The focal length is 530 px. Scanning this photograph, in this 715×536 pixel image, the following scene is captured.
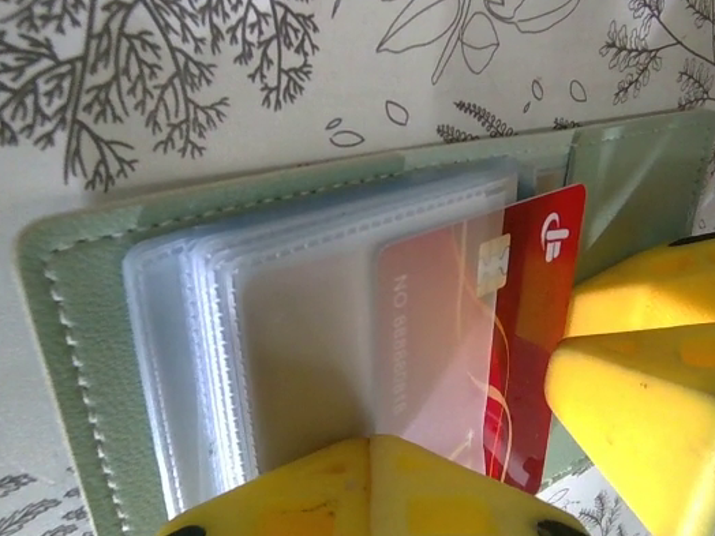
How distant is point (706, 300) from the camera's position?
4.49 inches

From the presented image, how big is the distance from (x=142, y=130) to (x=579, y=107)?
0.090m

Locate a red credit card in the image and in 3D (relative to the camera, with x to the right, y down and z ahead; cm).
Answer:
(541, 296), at (3.9, 0.6, 11.3)

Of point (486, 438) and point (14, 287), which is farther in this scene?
point (486, 438)

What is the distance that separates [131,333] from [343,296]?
3.0 centimetres

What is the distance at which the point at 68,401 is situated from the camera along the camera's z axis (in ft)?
0.236

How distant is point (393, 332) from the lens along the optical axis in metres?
0.087

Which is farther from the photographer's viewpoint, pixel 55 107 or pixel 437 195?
pixel 437 195

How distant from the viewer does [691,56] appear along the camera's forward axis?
13.1cm

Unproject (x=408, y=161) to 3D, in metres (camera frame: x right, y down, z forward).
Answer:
(0.009, -0.018, 0.091)

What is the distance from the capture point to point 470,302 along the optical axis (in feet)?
0.318

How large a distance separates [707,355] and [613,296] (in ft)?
0.109

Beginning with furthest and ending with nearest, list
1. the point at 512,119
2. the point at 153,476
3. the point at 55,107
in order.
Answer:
the point at 512,119, the point at 153,476, the point at 55,107

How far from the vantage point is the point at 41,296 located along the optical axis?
0.215 ft

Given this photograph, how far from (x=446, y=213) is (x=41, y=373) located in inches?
2.49

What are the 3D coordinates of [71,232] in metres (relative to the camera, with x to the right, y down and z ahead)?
(-0.035, -0.004, 0.065)

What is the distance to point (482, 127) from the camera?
100 millimetres

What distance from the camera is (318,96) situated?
0.079m
